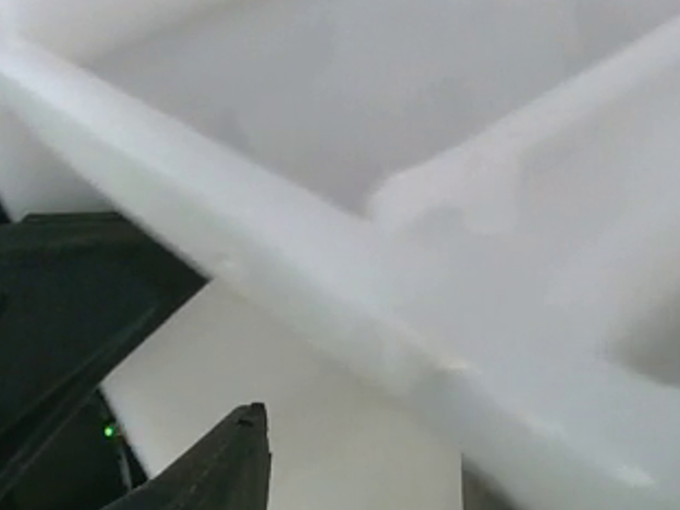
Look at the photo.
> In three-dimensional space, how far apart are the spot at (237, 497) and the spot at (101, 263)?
5.2 cm
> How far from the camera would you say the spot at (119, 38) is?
14.1 cm
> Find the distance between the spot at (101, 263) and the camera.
15.0 cm
